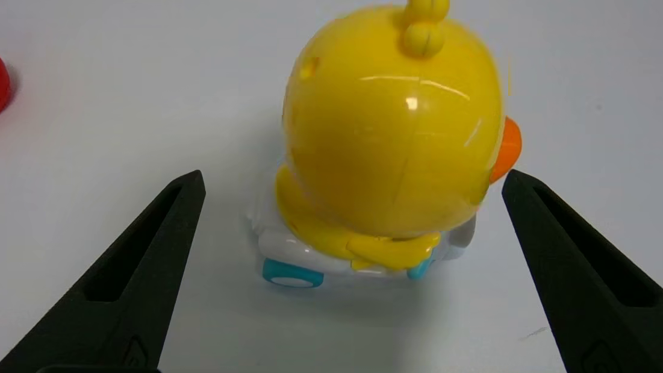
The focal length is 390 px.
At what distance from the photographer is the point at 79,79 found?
0.201 metres

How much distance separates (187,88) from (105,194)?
0.068 m

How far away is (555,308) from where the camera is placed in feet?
0.294

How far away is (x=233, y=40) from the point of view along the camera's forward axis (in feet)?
0.724

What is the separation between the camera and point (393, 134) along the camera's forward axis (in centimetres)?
7.7

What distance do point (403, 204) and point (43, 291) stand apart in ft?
0.526

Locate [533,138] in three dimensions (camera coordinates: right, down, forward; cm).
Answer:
(10.7, -2.6, 21.2)

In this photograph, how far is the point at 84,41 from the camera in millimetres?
212

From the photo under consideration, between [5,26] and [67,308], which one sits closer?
[67,308]

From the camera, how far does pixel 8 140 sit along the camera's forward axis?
0.184m

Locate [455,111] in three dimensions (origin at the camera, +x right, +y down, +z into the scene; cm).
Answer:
(2.4, -1.5, 7.8)

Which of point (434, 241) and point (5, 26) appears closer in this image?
point (434, 241)

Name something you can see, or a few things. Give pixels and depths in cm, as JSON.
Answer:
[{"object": "toy", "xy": [394, 131], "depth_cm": 7.7}]

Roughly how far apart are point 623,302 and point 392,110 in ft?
0.195

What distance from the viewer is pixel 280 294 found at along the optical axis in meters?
0.167

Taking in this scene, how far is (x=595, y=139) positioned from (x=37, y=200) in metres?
0.283

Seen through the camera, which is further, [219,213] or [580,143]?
[580,143]

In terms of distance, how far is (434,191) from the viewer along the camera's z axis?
0.272 feet
